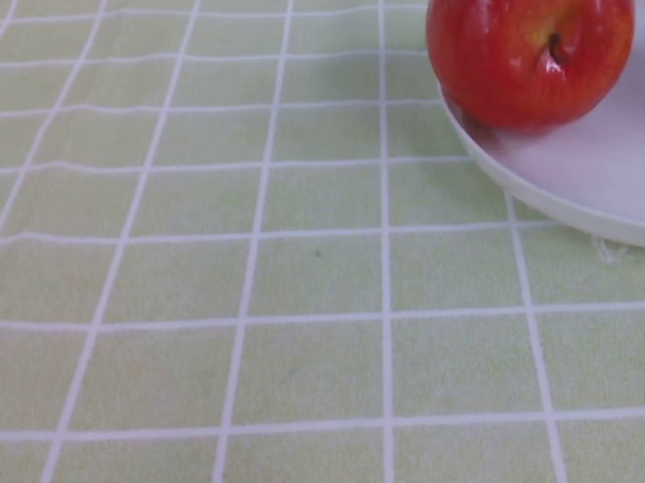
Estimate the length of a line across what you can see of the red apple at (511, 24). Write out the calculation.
True size ≈ 7.7 cm
Opposite edges: (426, 24), (633, 24)
Size in the image = 633 - 426 = 207 px
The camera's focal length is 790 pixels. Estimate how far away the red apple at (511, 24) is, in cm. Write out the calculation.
Depth = focal length · true size / size in the image = 790 · 7.7 / 207 = 29.4 cm
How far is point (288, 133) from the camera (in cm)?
33.8
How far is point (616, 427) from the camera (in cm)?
23.6
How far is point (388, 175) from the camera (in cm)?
31.8
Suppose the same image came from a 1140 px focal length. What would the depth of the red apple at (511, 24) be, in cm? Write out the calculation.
Depth = focal length · true size / size in the image = 1140 · 7.7 / 207 = 42.4 cm
